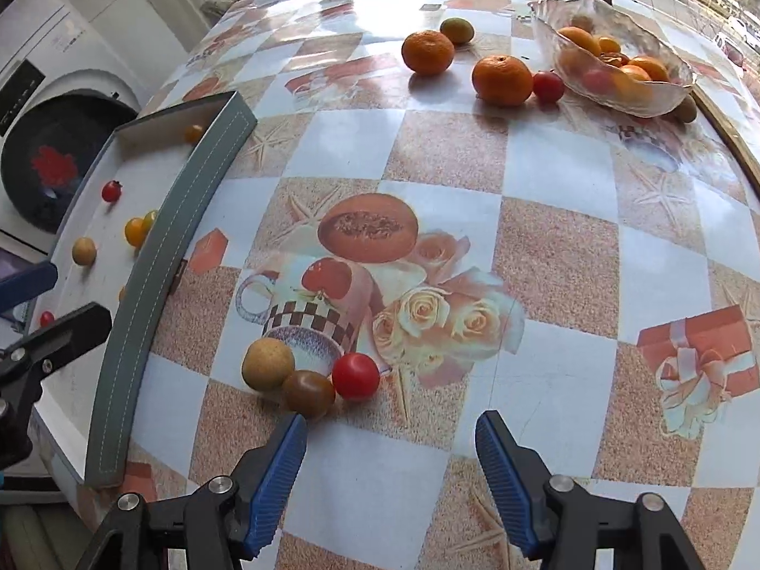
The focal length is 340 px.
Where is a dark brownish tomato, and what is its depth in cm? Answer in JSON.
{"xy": [309, 393], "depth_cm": 13.6}
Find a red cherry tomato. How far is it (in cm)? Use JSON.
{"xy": [355, 376], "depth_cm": 13.5}
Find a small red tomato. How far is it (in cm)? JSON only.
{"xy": [549, 85], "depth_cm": 15.2}
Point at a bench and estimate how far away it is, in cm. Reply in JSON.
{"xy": [562, 265], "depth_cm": 14.4}
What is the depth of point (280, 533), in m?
0.14
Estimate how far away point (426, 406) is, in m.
0.14
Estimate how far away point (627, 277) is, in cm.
13.5
